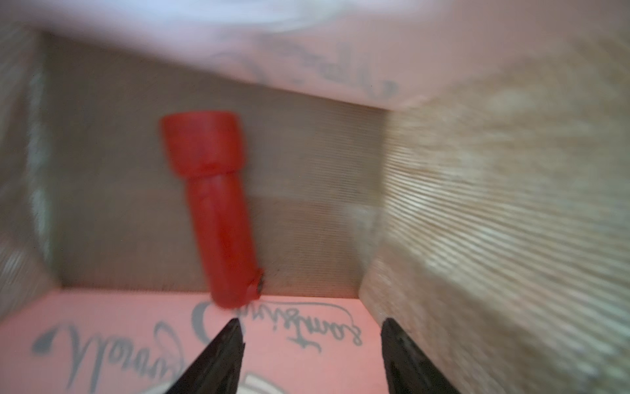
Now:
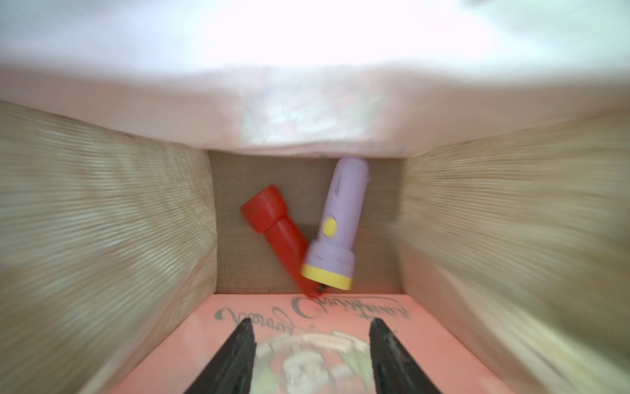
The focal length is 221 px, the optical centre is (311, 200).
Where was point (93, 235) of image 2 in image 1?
out of view
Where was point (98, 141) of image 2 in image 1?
out of view
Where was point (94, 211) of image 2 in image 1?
out of view
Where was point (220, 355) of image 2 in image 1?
on the gripper
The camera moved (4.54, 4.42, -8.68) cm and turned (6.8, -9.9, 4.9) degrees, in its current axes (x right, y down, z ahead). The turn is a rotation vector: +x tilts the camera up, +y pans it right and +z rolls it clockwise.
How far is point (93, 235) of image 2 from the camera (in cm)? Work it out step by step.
In image 1: out of view, so can't triangulate
Depth ≈ 11.3 cm
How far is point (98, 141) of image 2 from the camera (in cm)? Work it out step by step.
In image 1: out of view, so can't triangulate
Depth ≈ 11.5 cm
